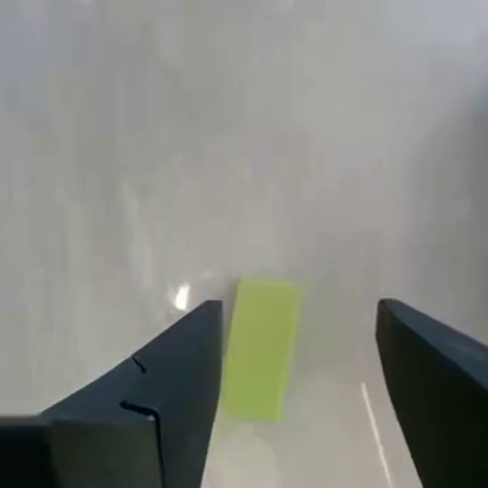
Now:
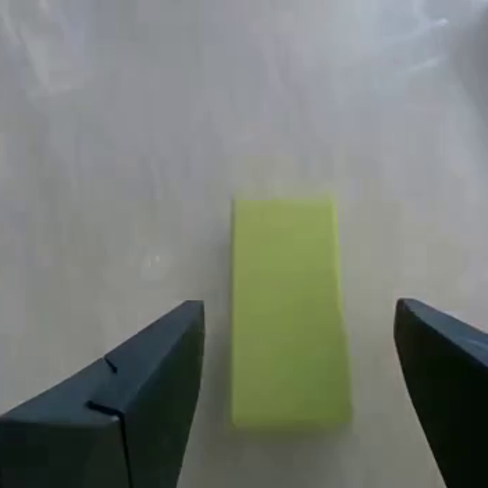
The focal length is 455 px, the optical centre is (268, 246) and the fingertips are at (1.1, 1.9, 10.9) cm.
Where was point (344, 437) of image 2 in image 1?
[276, 426]
